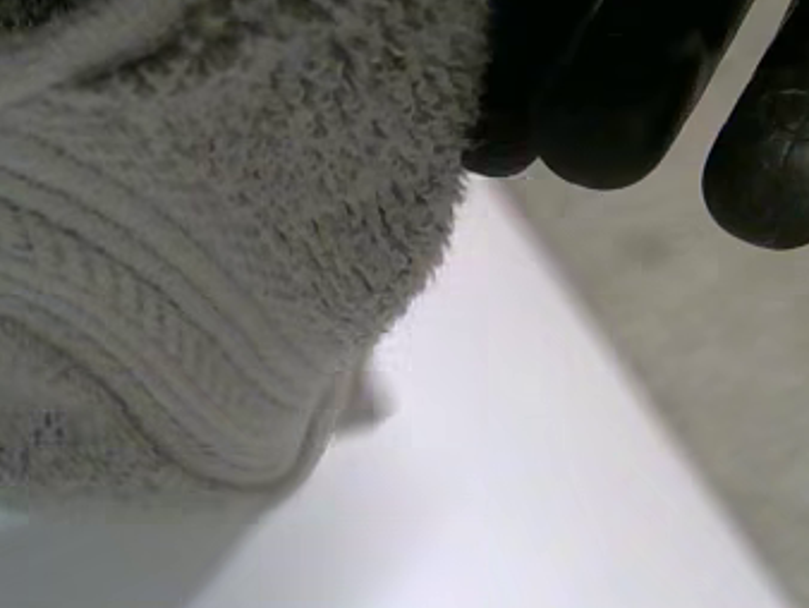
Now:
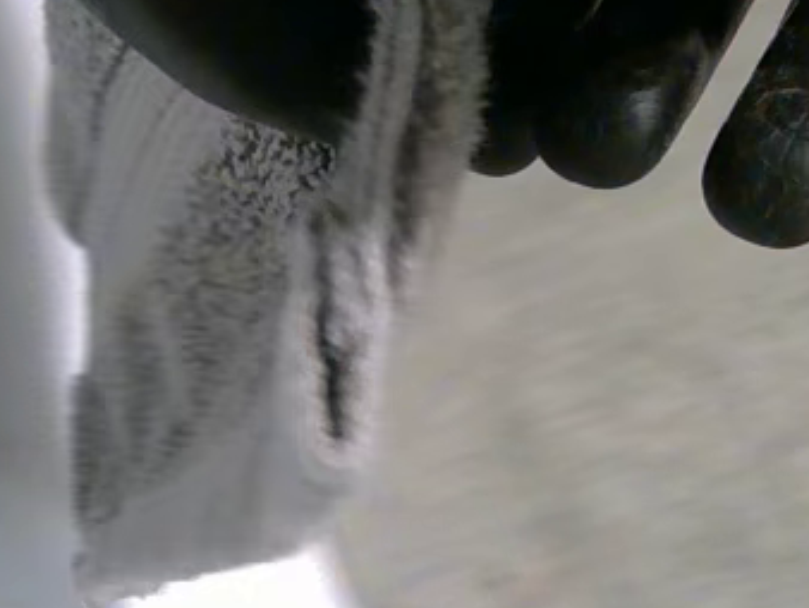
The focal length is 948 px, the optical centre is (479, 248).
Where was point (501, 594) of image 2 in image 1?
out of view
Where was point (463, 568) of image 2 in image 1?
out of view
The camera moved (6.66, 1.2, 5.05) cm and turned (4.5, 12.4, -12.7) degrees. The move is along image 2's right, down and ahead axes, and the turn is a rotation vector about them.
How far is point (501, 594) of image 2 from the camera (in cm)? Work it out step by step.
Match in image 1: out of view, so can't triangulate
Estimated depth ~ 61.8 cm
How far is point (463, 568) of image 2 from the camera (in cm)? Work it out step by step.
Match in image 1: out of view, so can't triangulate
Estimated depth ~ 62.5 cm
